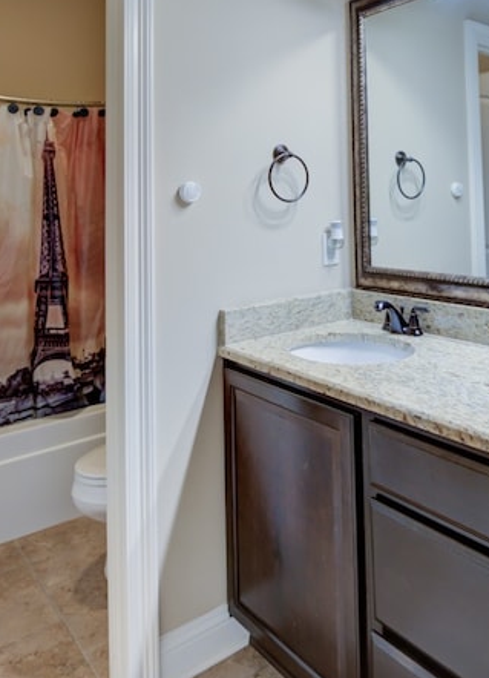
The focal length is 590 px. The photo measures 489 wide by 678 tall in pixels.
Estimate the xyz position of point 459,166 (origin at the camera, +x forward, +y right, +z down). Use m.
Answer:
(1.76, 0.69, -0.55)

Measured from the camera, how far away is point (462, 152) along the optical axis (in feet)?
5.71

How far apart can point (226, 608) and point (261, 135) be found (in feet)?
4.87

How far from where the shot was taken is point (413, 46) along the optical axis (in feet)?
5.94

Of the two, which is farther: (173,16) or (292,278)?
(292,278)

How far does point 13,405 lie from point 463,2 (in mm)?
2487

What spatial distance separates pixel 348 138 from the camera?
204 centimetres

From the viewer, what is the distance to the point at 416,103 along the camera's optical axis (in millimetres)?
1864

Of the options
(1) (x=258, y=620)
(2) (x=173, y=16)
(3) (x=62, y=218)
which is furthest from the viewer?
(3) (x=62, y=218)

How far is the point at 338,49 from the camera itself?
1.97 meters

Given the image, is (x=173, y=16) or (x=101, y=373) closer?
(x=173, y=16)

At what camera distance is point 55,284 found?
2932 mm

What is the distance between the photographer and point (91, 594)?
2416 millimetres

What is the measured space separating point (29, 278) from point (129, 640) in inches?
64.2

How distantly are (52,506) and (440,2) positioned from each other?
2.56m

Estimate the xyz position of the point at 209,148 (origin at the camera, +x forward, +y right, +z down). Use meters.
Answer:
(1.75, -0.11, -0.58)

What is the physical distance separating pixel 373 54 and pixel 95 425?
2.04 m

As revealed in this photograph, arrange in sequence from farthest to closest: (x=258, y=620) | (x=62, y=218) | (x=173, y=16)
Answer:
(x=62, y=218), (x=258, y=620), (x=173, y=16)

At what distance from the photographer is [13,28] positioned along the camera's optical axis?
294 centimetres

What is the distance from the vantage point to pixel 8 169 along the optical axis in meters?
2.77

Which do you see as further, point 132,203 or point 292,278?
point 292,278

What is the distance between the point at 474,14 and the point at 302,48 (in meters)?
0.59

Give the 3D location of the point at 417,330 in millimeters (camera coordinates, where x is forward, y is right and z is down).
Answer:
(1863, 558, -31)
